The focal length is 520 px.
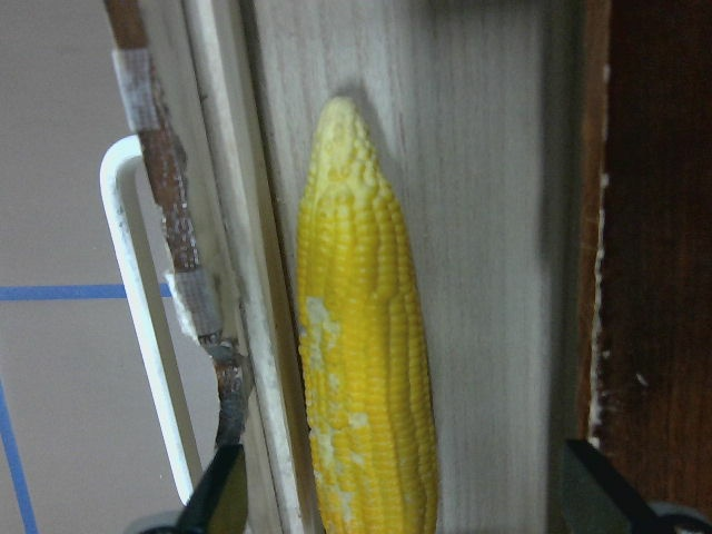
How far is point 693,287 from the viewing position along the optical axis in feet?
0.44

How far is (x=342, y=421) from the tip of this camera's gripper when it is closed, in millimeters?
31

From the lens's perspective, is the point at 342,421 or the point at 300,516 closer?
the point at 342,421

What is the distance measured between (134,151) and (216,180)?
1.34 inches

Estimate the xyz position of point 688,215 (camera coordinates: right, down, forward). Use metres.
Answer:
(0.082, -0.013, 0.129)

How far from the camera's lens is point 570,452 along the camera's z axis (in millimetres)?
138

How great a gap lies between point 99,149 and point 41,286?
10.8 centimetres

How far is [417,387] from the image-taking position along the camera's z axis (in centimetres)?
18.7

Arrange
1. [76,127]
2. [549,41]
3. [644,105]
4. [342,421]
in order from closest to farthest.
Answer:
1. [644,105]
2. [549,41]
3. [342,421]
4. [76,127]

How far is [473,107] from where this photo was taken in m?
0.17

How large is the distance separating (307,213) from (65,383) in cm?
30.6

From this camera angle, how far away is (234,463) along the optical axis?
13.4 cm

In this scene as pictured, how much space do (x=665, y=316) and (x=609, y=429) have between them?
36 mm

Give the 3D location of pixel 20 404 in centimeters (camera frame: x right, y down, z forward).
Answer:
(-25.3, 10.1, 38.5)

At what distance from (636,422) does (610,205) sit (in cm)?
6.4

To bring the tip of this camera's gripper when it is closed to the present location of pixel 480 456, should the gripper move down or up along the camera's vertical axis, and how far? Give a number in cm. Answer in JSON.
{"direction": "down", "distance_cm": 2.0}

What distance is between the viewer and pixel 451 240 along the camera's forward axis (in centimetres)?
18.5

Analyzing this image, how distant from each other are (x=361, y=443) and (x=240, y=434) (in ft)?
0.14

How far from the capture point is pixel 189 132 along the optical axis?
0.483 ft

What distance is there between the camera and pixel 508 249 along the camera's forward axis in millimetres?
185

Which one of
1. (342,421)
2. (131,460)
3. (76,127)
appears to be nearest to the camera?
(342,421)

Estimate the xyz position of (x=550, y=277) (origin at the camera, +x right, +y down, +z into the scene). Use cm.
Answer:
(6.8, 0.3, 18.4)

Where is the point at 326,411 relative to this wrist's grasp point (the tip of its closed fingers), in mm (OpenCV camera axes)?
(-24, -6, 26)

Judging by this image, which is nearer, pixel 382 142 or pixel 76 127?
pixel 382 142

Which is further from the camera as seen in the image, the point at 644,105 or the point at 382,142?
the point at 382,142

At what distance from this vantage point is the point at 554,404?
19.6 cm

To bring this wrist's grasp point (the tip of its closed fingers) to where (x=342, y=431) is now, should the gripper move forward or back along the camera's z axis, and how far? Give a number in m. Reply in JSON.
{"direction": "forward", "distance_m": 0.026}
